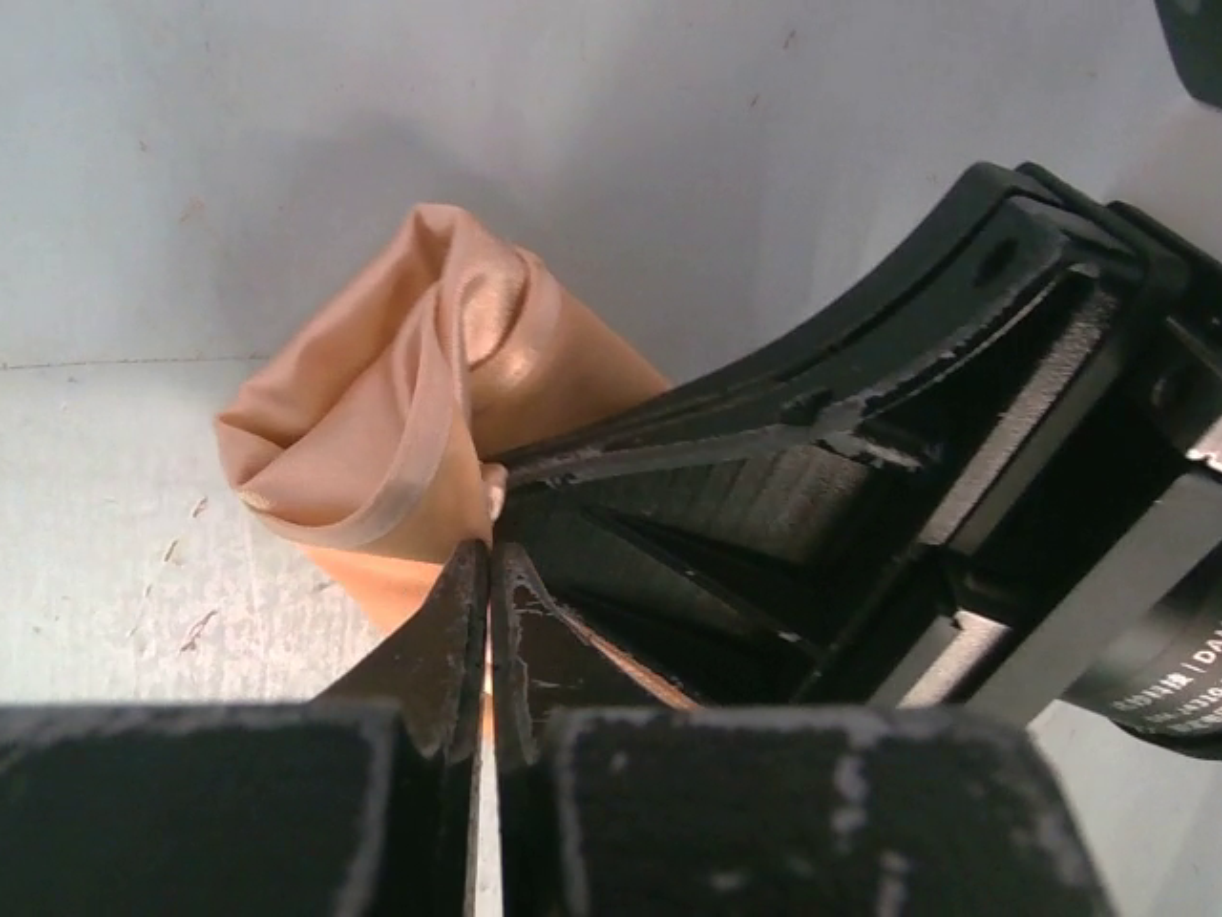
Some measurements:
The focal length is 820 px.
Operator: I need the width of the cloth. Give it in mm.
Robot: 67 millimetres
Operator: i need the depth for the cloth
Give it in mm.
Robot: 144 millimetres
